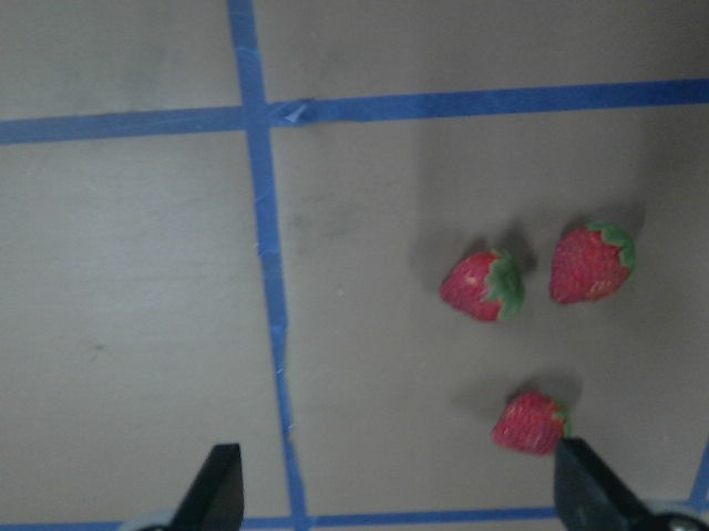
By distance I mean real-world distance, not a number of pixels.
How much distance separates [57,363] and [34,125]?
0.120m

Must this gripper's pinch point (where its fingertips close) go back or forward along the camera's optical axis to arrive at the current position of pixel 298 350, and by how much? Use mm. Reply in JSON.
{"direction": "forward", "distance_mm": 98}

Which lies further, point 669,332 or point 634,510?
point 669,332

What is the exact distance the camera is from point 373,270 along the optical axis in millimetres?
240

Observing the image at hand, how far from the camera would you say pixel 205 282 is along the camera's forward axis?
243 millimetres

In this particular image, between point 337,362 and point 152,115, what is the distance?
14.2cm

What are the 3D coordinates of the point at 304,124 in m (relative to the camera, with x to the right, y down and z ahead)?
(-0.021, -0.059, 0.213)

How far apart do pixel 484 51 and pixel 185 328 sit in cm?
18.4

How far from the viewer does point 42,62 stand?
0.666ft

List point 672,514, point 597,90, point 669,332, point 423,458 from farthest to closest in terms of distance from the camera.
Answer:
point 423,458 > point 669,332 > point 597,90 > point 672,514

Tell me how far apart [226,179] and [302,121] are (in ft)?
0.138

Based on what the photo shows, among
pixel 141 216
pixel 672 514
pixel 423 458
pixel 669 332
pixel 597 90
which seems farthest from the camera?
pixel 423 458

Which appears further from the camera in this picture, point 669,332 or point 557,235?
point 669,332

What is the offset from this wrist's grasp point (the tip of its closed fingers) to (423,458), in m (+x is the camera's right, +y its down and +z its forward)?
(0.026, 0.049, 0.127)

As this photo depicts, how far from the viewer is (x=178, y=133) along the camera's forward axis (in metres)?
0.214

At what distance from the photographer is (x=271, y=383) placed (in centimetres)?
26.6

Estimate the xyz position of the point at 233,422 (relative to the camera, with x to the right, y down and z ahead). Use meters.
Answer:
(-0.066, 0.083, 0.276)

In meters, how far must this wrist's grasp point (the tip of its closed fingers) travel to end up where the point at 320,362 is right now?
0.105

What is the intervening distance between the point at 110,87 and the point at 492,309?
18.1cm

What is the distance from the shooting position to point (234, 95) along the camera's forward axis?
208 mm

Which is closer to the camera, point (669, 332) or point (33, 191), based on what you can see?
point (33, 191)

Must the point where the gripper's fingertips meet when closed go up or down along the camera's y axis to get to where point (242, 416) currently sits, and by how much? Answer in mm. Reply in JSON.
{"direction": "down", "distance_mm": 22}

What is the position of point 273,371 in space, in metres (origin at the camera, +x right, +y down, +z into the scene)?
(-0.042, 0.053, 0.263)

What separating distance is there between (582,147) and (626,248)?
46 mm

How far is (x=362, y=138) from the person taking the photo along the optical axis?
215 millimetres

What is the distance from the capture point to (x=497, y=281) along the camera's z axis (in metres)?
0.213

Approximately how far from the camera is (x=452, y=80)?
0.675 ft
